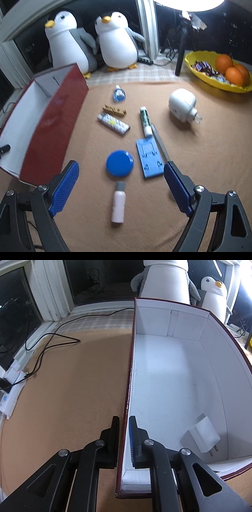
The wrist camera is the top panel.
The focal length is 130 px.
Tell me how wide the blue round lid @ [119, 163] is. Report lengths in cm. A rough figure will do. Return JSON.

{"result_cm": 5}

